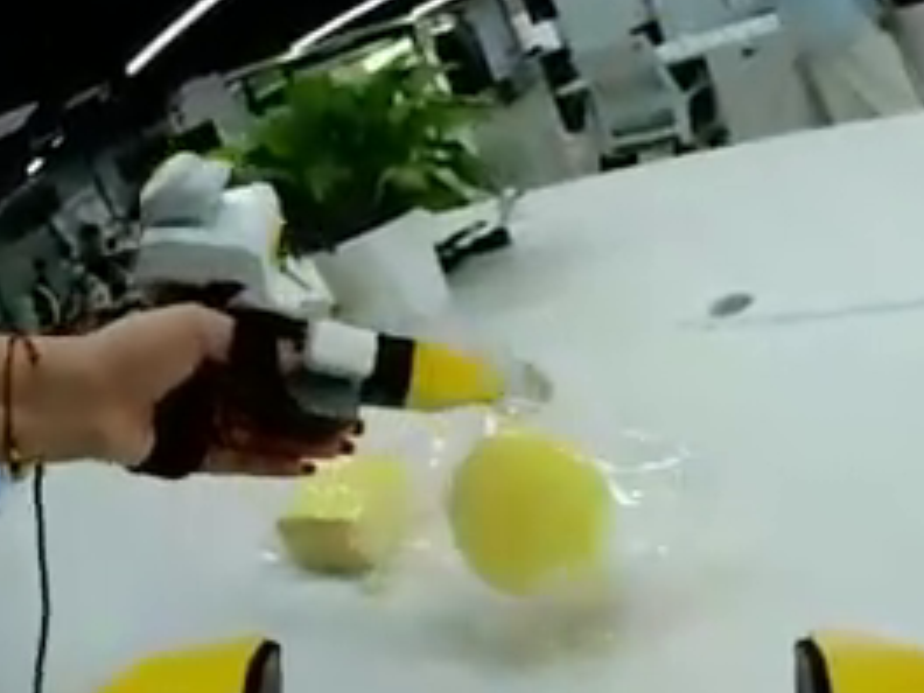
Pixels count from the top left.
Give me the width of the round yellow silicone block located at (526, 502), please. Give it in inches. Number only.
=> 3.0
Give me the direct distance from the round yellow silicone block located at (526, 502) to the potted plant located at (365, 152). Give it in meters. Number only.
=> 0.574
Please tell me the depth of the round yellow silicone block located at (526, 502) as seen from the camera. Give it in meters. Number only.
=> 0.339
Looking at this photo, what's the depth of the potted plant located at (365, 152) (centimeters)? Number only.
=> 80.5
